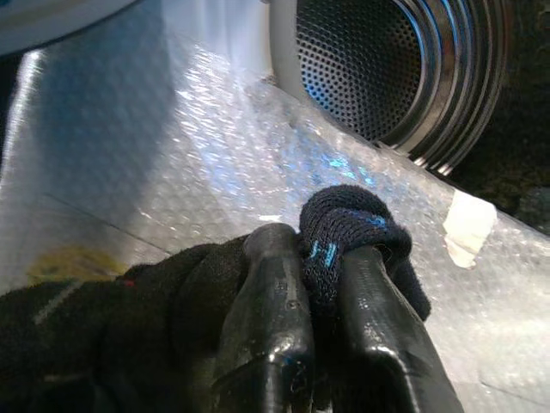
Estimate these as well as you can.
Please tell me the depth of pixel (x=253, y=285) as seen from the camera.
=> about 0.067 metres
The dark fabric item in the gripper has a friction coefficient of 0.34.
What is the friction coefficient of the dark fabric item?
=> Its friction coefficient is 0.34.
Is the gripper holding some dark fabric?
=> Yes, it is.
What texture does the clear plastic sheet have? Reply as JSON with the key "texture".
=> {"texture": "bubbly"}
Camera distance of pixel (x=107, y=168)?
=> about 0.195 metres
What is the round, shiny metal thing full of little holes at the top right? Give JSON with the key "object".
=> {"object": "drum"}
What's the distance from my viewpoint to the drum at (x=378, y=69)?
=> about 0.725 metres
